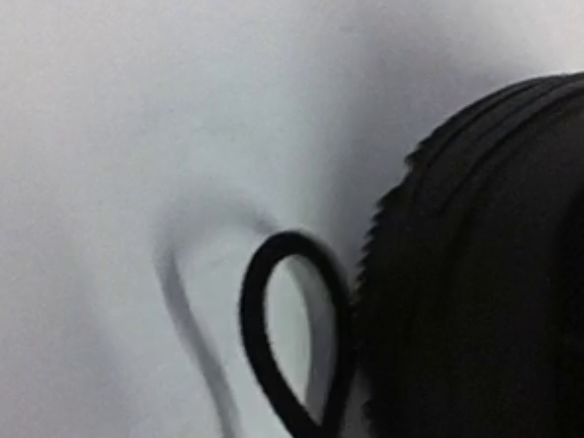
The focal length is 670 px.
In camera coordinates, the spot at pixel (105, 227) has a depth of 12.0 centimetres.
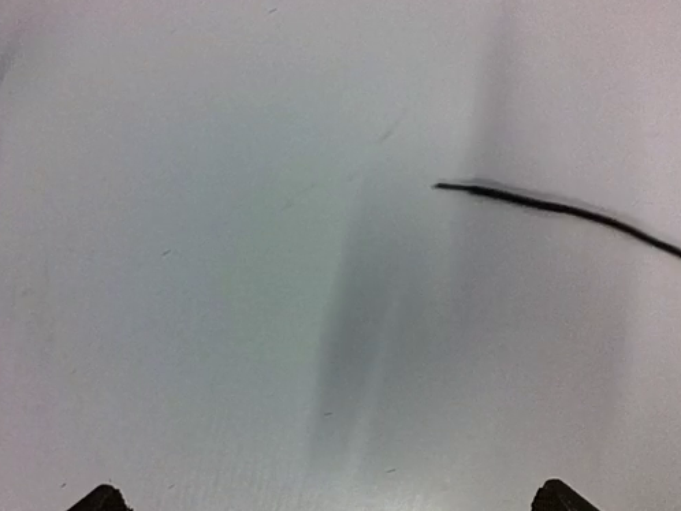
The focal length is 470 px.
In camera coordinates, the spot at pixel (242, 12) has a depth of 31.0 centimetres.
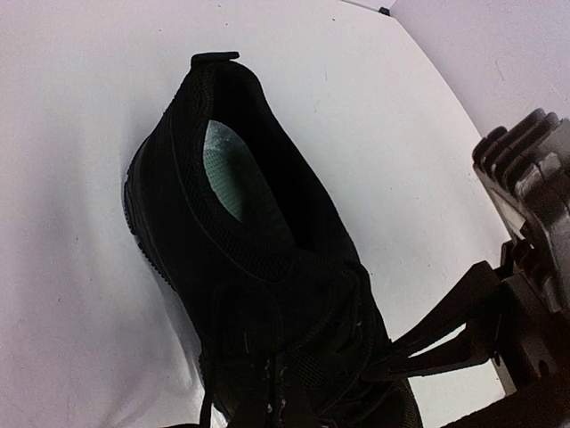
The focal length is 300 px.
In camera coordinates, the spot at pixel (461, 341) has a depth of 13.4 centimetres.
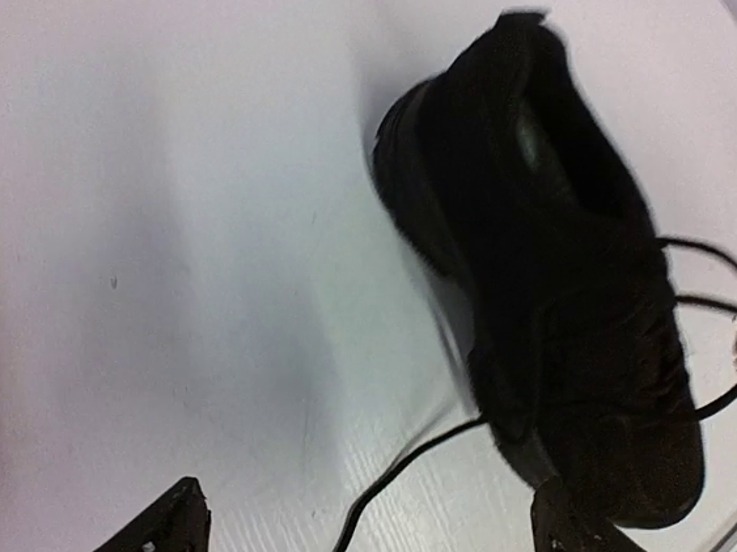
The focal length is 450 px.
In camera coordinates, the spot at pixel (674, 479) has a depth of 17.4 centimetres.
